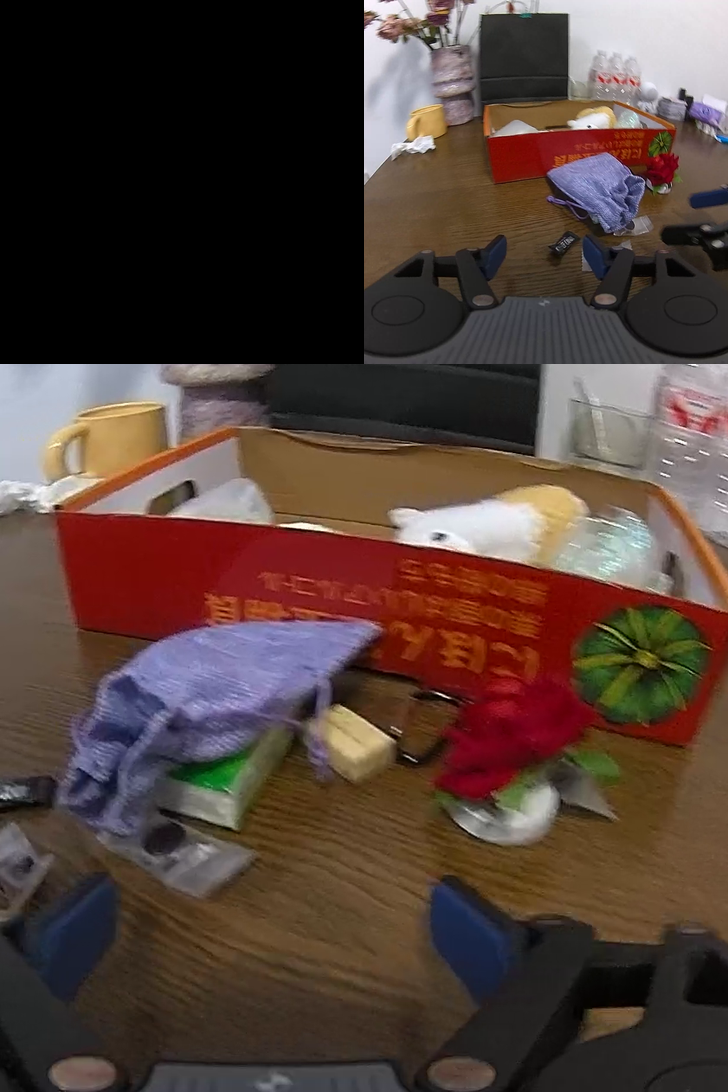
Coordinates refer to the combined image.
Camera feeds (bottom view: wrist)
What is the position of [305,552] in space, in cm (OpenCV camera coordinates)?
(-2.4, -7.5, 26.7)

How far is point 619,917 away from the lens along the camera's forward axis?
199 mm

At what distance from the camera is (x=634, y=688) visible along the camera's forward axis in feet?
0.869

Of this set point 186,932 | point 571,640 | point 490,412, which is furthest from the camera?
point 490,412

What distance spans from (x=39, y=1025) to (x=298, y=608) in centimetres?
24.4

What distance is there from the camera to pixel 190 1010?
0.531 ft

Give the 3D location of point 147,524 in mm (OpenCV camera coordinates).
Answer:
(-99, -96, 278)

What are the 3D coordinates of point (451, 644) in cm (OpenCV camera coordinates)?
(3.8, -3.6, 27.7)

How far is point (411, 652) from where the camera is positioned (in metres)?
0.286

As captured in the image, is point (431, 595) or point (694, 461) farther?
point (694, 461)

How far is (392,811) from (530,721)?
62 millimetres

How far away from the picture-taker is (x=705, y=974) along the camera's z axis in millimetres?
82

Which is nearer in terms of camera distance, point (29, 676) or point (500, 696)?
point (500, 696)

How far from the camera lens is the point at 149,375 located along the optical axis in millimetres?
711

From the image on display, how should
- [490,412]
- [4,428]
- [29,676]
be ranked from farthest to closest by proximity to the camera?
[4,428]
[490,412]
[29,676]

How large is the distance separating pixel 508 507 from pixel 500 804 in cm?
21.0

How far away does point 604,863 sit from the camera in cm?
21.9

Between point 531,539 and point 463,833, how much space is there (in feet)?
0.641

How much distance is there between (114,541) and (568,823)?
242mm

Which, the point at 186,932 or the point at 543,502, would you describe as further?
the point at 543,502

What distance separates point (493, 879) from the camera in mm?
211

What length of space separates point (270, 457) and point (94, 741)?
36.5cm

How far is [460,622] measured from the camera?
27.0 centimetres
